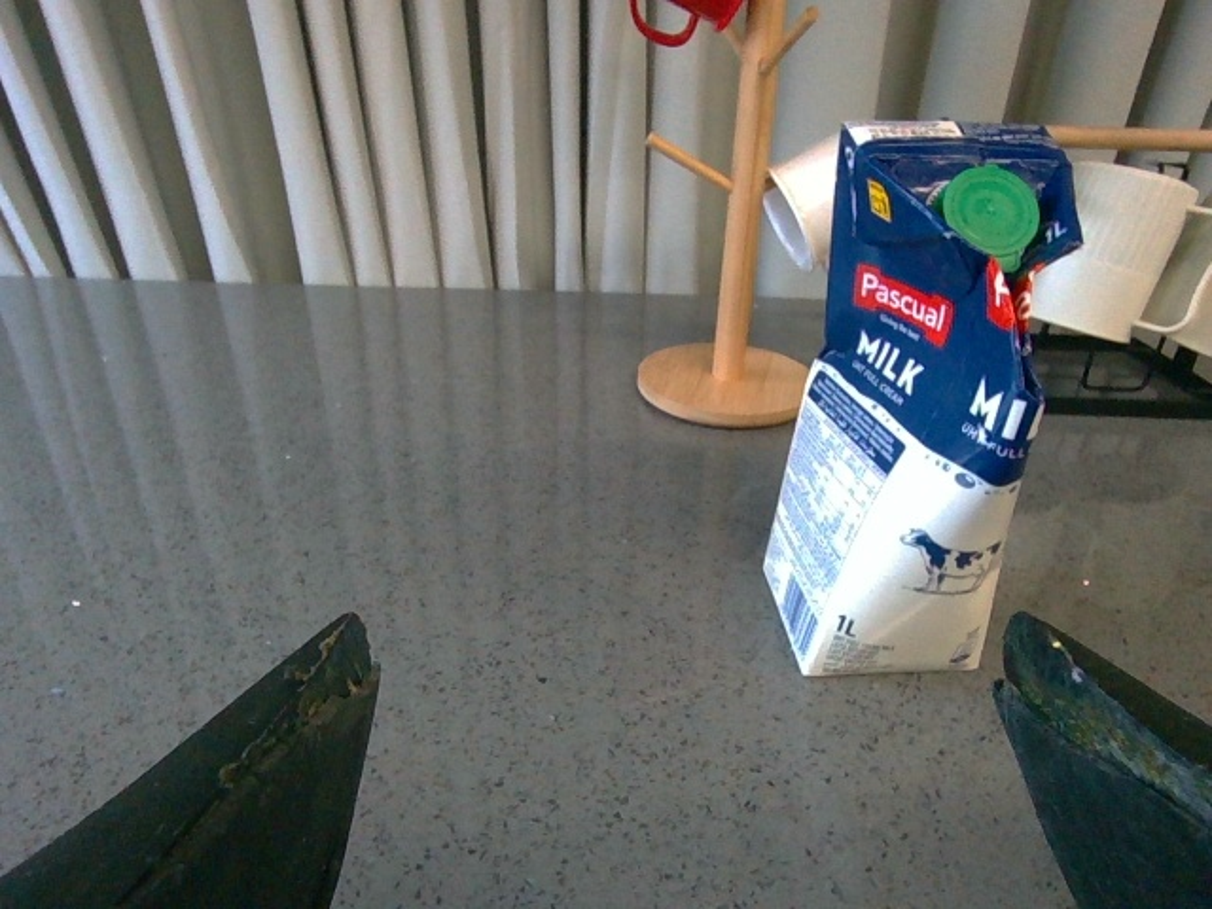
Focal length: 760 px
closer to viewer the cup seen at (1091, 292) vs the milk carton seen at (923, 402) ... milk carton
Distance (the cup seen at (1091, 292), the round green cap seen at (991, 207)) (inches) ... 11.8
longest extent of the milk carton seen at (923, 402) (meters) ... 0.199
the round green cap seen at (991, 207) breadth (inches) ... 1.2
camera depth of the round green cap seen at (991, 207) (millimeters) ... 230
